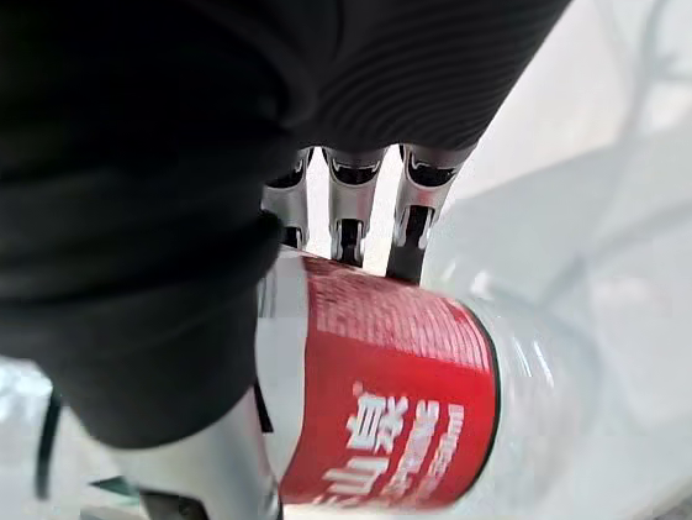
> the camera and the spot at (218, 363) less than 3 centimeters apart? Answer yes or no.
No.
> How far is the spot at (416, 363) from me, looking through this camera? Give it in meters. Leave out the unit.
0.108
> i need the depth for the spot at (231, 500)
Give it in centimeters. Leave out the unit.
6.6
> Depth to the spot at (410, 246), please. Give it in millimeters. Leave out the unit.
156
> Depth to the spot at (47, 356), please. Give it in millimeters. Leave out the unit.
49
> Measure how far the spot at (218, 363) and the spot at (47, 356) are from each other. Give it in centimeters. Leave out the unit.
2.3
